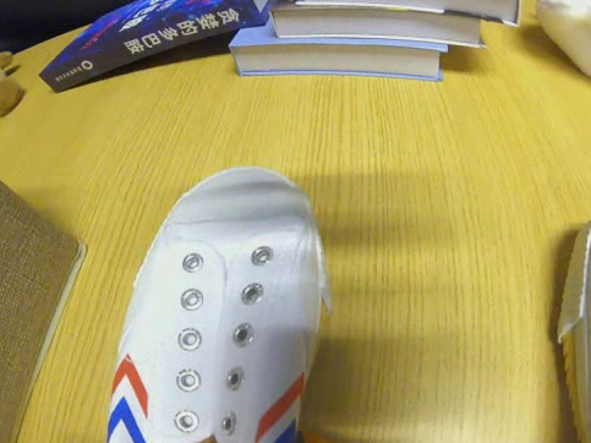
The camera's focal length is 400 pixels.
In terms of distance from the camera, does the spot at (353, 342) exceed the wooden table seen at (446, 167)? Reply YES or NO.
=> NO
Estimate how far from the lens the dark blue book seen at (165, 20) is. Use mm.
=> 310 millimeters
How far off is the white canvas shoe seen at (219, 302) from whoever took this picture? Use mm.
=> 146 millimeters
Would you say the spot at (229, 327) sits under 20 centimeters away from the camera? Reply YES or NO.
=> YES
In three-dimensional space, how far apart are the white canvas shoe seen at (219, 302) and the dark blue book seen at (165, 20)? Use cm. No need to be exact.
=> 31 centimeters
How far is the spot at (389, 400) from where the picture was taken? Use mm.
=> 158 millimeters
